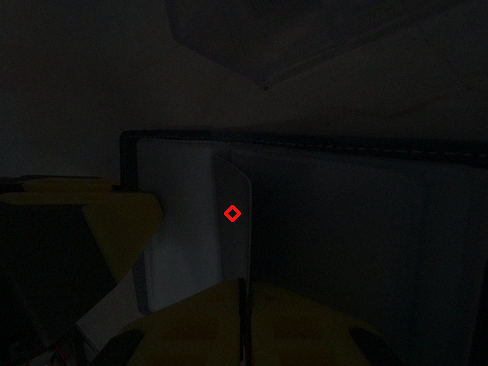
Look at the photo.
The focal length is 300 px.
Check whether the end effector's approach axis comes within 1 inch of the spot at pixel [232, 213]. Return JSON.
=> {"estimate": true}
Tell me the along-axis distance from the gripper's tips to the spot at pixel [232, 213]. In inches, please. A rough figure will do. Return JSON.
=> {"estimate_in": 1}
